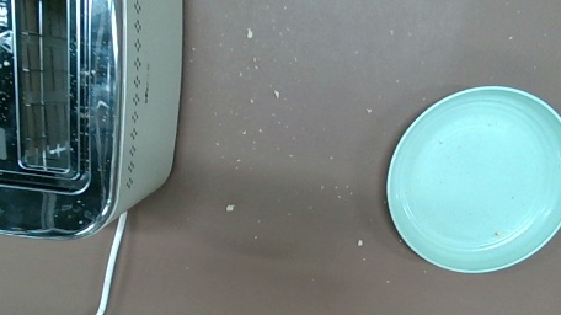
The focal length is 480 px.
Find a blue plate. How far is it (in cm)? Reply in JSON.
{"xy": [482, 170], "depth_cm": 50.9}
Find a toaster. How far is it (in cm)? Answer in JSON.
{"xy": [39, 23], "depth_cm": 33.5}
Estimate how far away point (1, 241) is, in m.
0.554
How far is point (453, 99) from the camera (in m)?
0.478
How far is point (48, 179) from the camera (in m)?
0.344
